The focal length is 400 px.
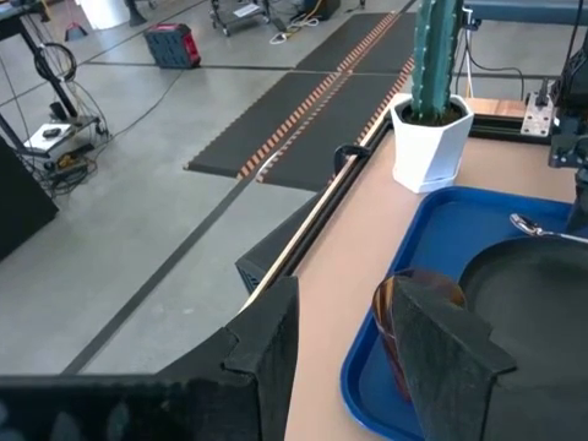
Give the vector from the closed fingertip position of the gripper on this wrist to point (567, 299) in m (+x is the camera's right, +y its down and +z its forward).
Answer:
(0.352, 0.086, 0.403)

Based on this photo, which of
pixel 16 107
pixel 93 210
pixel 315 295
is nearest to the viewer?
pixel 315 295

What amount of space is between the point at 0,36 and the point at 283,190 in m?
2.085

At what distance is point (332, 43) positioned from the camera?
11.814ft

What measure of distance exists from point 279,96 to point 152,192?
122.6 centimetres

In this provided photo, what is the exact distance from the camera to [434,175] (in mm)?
713

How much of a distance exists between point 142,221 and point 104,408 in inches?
97.95

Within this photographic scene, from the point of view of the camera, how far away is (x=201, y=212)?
90.54 inches

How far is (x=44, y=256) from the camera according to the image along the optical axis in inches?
92.24

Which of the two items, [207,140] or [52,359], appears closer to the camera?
[52,359]

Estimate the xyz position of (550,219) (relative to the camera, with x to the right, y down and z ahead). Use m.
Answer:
(0.425, -0.001, 0.636)

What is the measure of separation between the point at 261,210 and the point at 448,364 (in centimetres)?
213.6

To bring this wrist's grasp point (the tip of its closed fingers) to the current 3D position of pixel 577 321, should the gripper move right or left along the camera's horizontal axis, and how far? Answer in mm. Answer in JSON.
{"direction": "right", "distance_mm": 349}

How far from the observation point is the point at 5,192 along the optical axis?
2351 millimetres

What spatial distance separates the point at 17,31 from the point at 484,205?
314.1 cm

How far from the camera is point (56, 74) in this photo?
10.463 ft

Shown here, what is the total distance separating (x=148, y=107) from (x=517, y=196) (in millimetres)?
3355

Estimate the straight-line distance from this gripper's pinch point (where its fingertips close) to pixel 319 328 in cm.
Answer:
50.3

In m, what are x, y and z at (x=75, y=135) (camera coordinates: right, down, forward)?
(-1.690, -0.659, 3.129)

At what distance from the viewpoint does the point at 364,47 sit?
11.160ft

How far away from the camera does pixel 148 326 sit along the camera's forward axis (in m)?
1.813

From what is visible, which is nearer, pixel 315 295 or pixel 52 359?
pixel 315 295

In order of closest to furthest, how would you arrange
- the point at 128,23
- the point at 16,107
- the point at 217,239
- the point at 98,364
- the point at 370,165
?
1. the point at 370,165
2. the point at 98,364
3. the point at 217,239
4. the point at 16,107
5. the point at 128,23

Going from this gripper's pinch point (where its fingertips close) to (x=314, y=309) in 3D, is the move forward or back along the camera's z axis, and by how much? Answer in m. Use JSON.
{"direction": "forward", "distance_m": 0.508}

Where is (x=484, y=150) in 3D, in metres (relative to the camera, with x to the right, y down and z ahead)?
(0.388, -0.143, 0.790)

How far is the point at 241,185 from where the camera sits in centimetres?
239.9

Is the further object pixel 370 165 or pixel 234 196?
pixel 234 196
